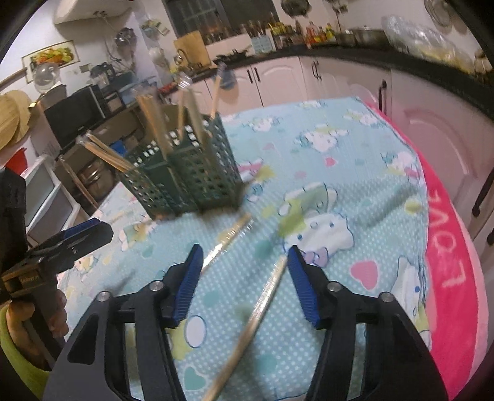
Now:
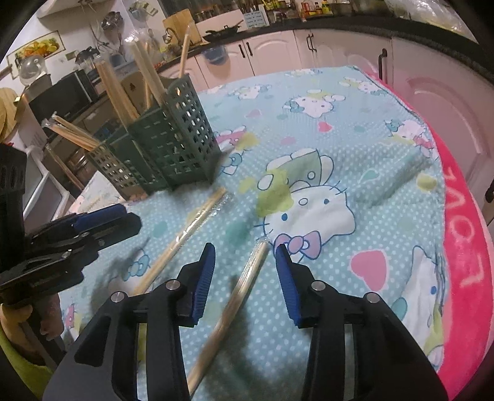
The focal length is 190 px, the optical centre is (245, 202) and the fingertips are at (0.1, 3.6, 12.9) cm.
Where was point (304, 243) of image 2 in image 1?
[316, 256]
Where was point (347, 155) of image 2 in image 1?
[348, 187]
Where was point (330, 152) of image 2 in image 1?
[335, 185]
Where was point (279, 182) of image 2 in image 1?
[295, 210]
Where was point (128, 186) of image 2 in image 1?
[157, 207]
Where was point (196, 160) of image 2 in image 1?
[225, 189]
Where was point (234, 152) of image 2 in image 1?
[255, 182]
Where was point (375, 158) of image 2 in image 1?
[370, 189]
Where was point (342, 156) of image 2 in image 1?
[344, 189]
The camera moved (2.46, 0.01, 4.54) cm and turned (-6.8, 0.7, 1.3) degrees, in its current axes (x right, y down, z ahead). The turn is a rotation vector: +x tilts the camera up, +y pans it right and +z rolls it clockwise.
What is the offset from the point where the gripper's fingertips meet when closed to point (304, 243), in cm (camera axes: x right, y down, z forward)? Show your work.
In image 1: (316, 256)
Lens distortion: too large to triangulate
Depth by eye ≈ 14.0 cm
Right of the camera ≈ 4.6 cm
Down from the camera ≈ 3.2 cm
Offset = (right, down, depth) - fingertips = (4.6, 3.2, 14.0) - (0.1, 3.6, 12.9) = (4.5, -0.4, 1.1) cm
Would closing now pinch that exact spot? maybe
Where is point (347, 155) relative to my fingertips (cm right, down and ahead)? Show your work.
In image 1: (348, 187)
Lens distortion: too large to triangulate
Depth by eye ≈ 17.2 cm
Right of the camera ≈ 10.6 cm
Down from the camera ≈ -5.0 cm
Offset = (right, down, depth) - fingertips = (10.6, -5.0, 17.2) - (0.1, 3.6, 12.9) = (10.5, -8.6, 4.3) cm
Would closing now pinch that exact spot? no
